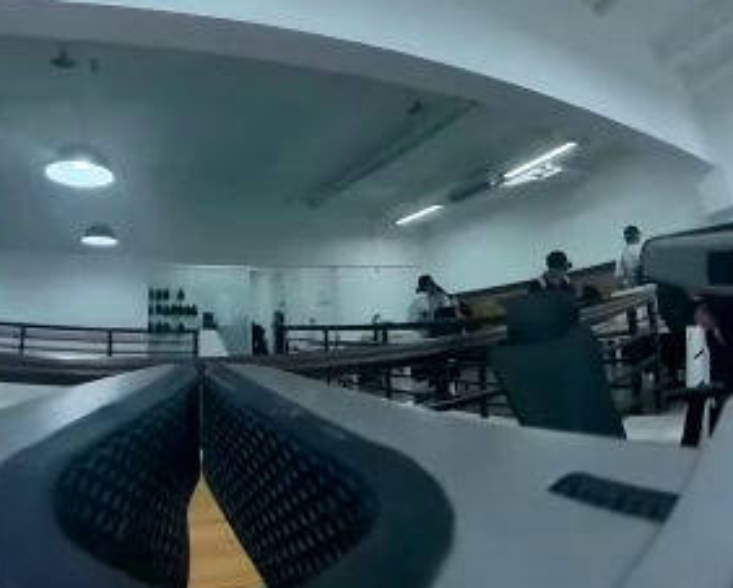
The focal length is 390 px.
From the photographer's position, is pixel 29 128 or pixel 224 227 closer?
pixel 29 128

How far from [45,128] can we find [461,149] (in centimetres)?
524.4

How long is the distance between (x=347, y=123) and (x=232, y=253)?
8.658ft

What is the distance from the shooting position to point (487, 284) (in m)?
6.640

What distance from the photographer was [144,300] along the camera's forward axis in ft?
17.365

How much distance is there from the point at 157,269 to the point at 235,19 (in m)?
4.981

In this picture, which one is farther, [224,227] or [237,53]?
[224,227]

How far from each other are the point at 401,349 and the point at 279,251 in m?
4.811

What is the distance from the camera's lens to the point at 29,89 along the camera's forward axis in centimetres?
220.1

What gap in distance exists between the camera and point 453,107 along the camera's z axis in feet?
14.442

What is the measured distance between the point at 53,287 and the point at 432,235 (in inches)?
244.91

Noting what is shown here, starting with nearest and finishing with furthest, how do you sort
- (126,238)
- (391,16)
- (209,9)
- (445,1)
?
(209,9) < (391,16) < (445,1) < (126,238)

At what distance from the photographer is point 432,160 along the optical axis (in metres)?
5.545

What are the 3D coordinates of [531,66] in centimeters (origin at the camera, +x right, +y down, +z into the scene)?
(111.1, -128.1, 226.4)

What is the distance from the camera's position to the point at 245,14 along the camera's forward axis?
1.198 meters

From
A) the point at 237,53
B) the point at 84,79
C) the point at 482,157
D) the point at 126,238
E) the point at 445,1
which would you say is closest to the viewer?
the point at 237,53

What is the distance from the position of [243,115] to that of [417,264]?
4.324m

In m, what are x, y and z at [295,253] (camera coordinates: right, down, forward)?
(-1.066, -0.598, 6.079)

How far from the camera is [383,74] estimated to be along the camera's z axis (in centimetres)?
172.3

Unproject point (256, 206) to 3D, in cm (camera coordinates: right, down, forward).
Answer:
(-161.2, -128.3, 571.9)

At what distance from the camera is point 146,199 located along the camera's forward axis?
4.671 metres

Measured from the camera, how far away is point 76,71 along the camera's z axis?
2.232 metres

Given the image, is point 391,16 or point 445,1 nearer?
point 391,16
